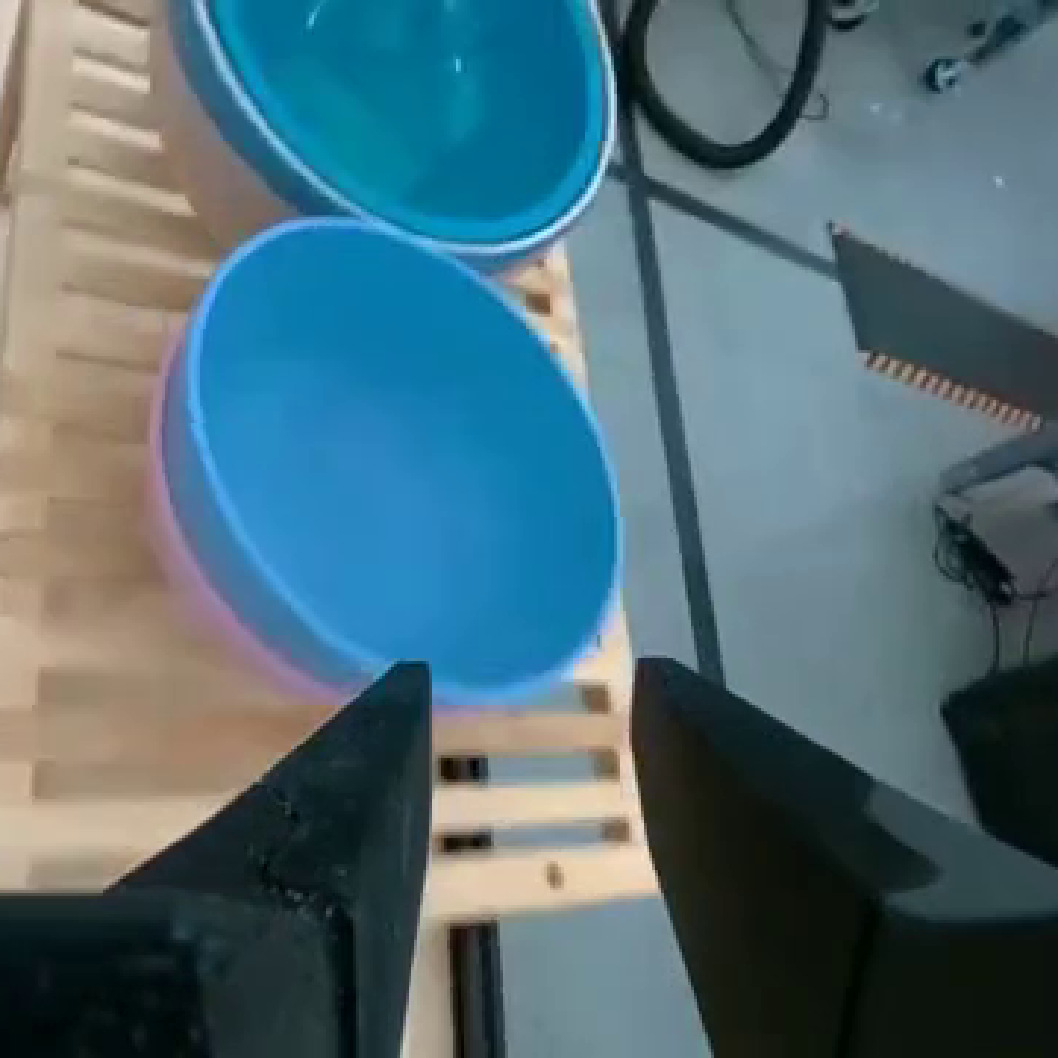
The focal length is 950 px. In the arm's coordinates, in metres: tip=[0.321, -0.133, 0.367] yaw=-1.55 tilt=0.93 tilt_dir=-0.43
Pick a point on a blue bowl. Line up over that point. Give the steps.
Blue bowl: at (386, 483)
Spot straight below the gripper: (13, 903)
Error right in the picture: about 0.063 m
Error up in the picture: about 0.121 m
Picture right, in the arm's axes = (cos(yaw), sin(yaw)) = (cos(-1.55), sin(-1.55)) = (0.021, -1.000)
Picture up, in the arm's axes = (-sin(yaw), cos(yaw)) = (1.000, 0.021)
Move = error right * picture right + error up * picture up = 0.063 * (0.021, -1.000) + 0.121 * (1.000, 0.021) = (0.122, -0.060) m
Goal = tip + move = (0.321, -0.133) + (0.122, -0.060) = (0.443, -0.193) m
Length of the move = sqrt(0.122^2 + (-0.060)^2) = 0.136 m
Lined up before moving (within 0.02 m)? 0.136 >= 0.02, so no
